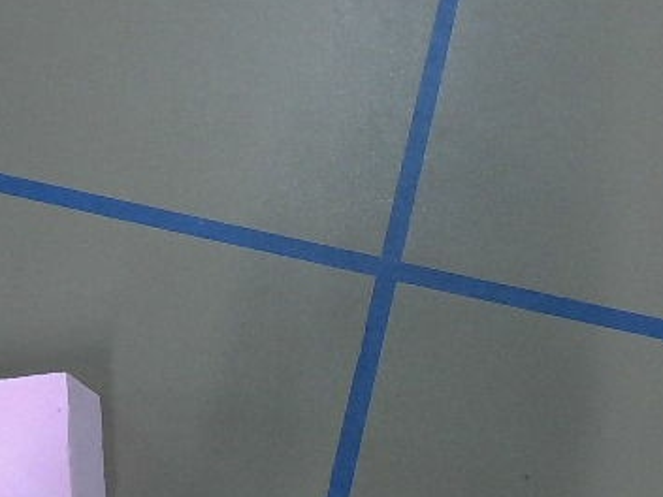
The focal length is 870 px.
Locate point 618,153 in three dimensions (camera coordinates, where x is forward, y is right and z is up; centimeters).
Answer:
(45.0, 14.5, 4.8)

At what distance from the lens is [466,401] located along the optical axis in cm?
40.3

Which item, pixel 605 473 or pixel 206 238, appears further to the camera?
pixel 206 238

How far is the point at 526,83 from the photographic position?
0.46 m

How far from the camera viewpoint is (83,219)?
1.403 ft

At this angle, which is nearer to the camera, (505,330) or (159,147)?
(505,330)

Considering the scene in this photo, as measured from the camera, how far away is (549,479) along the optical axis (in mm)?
392

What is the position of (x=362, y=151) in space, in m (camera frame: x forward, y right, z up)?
(0.446, 0.016, 0.049)

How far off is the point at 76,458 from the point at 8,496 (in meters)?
0.03

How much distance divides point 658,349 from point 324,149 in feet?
0.62

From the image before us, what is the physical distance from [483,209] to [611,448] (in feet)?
0.42

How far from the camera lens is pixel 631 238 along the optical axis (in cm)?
43.5

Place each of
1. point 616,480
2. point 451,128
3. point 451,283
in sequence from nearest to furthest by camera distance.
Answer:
point 616,480
point 451,283
point 451,128

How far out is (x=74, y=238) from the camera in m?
0.42

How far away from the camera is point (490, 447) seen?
1.300ft

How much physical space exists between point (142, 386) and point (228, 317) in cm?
5.2

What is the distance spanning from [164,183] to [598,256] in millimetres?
217

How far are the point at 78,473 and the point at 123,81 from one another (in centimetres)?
21.1

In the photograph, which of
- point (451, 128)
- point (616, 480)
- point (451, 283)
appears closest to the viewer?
point (616, 480)

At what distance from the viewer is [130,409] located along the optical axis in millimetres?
396

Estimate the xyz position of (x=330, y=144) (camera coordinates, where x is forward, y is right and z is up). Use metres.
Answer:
(0.446, -0.001, 0.053)

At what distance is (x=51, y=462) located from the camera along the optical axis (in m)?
0.33
